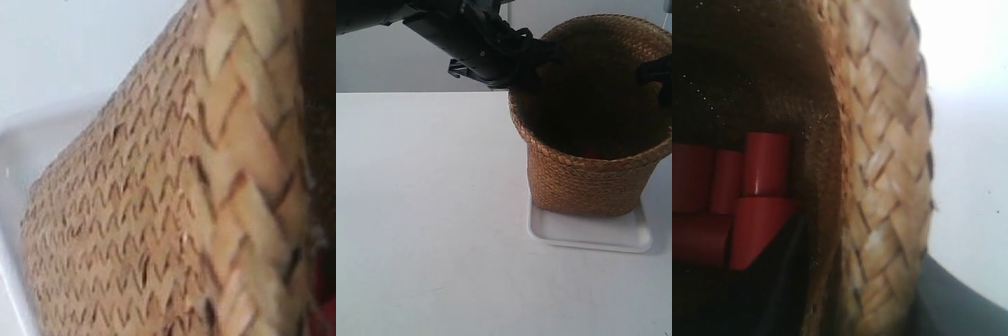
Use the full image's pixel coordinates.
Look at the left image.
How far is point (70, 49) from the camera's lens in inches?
15.87

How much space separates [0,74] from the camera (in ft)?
1.278

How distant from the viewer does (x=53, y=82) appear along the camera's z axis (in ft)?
1.288

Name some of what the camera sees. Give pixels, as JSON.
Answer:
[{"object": "basket", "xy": [146, 268]}]

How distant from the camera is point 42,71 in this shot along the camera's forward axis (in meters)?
0.394

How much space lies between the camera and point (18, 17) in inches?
16.02
